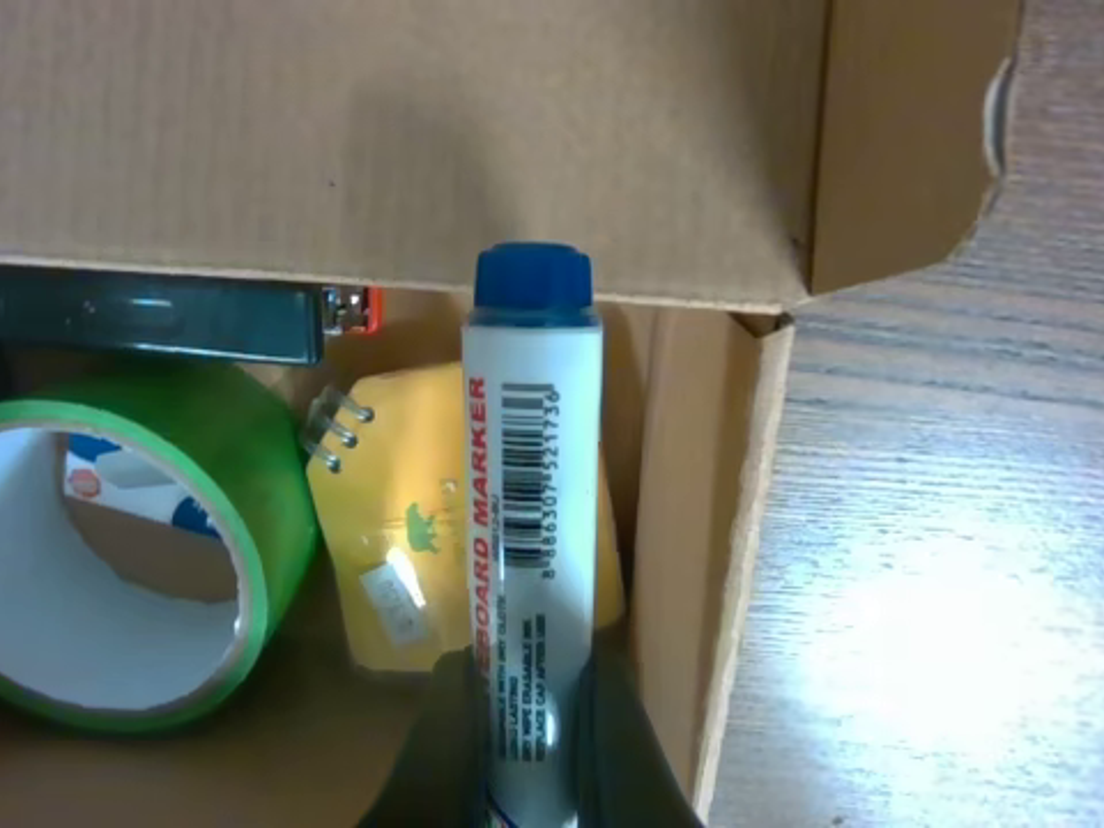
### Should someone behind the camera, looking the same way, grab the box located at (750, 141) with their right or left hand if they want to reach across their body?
left

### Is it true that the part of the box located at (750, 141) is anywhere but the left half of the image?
yes

